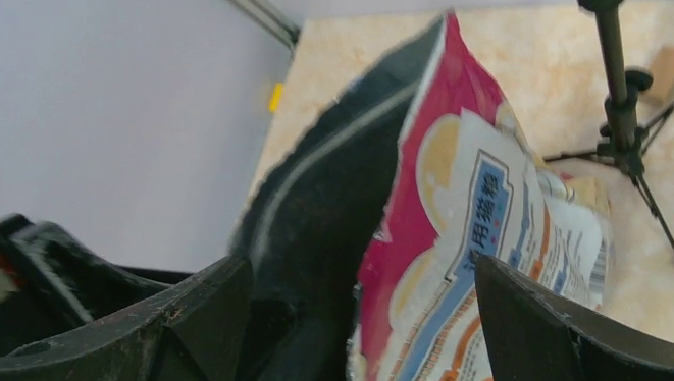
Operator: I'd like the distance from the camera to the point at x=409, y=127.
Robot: 17.4 cm.
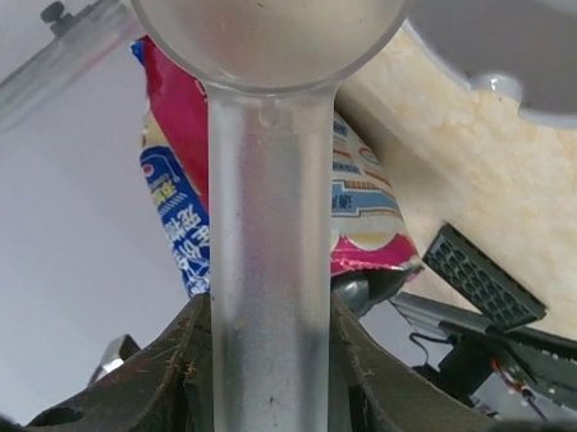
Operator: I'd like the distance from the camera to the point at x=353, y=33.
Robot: 10.1 cm.
